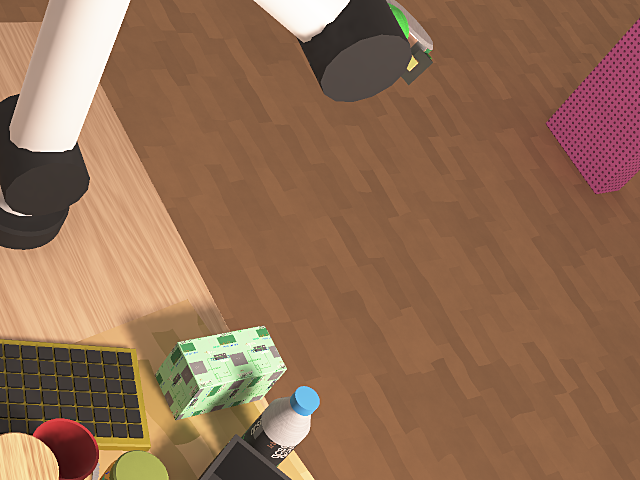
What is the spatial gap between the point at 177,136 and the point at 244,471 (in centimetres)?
171.3

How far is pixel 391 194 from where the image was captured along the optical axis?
3212mm

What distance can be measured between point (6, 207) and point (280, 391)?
1291 mm

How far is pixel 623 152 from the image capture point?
3.58 m

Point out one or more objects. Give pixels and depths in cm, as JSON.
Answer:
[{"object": "box", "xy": [219, 371], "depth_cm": 136.9}]

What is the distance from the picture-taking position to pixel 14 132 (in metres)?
1.34

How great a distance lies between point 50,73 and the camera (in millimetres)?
1254

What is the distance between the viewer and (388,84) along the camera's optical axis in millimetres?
1230

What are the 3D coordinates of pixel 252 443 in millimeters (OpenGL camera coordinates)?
(-76, -230, -1347)

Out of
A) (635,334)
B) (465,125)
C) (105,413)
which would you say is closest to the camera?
(105,413)

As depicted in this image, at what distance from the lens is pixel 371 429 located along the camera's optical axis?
2.67 m

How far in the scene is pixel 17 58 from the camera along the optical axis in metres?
1.63

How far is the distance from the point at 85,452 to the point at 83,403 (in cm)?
9.4

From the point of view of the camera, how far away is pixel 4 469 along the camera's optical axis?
1.11 m

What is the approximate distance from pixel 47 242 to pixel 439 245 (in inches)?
72.55

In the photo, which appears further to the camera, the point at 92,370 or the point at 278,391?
the point at 278,391

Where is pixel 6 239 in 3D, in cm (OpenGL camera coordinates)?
(-37.0, 0.1, -141.1)

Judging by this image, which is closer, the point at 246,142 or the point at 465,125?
the point at 246,142
